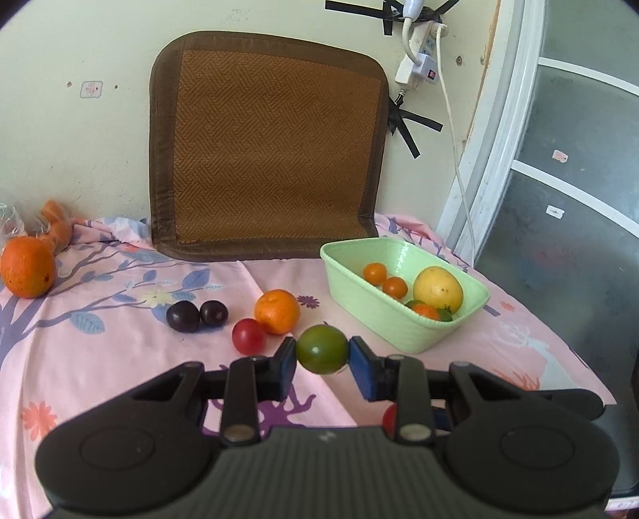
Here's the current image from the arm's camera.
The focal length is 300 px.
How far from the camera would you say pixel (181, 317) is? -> about 0.222 meters
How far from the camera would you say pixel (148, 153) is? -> about 0.335 meters
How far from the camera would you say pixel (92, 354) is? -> about 0.174 meters
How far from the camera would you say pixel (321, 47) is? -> about 0.358 meters
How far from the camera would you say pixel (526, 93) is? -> about 0.458 meters
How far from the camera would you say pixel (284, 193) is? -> about 0.460 meters
